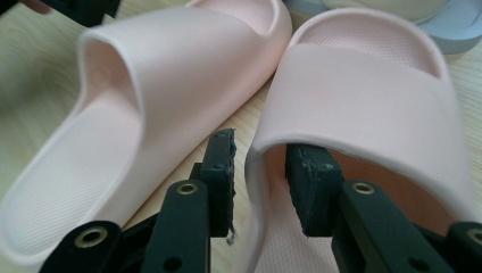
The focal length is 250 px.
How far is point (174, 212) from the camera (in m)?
0.062
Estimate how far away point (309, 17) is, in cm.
21.5
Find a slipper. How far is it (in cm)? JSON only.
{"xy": [177, 63], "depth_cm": 13.9}
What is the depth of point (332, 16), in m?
0.159
